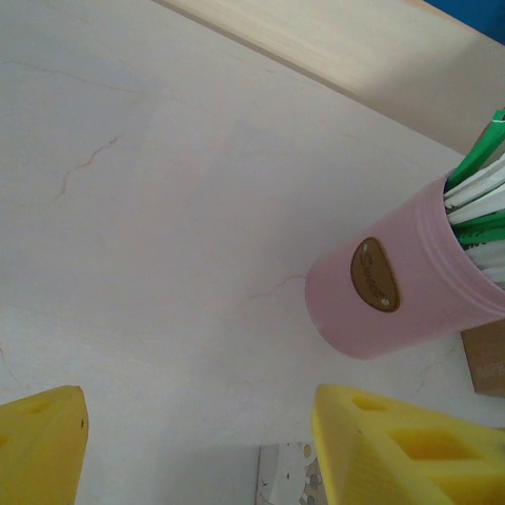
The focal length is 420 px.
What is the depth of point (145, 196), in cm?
37.1
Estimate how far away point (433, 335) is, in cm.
30.2
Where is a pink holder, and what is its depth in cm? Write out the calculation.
Pixel: (392, 289)
Endpoints: (366, 231), (438, 337)
Size in pixels = √((438 - 366)² + (337 - 231)²) = 128 px
Physical size ≈ 9.3 cm
Distance from the camera = focal length · physical size / size in pixels = 420 · 9.3 / 128 = 30.5 cm
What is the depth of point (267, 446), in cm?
30.8
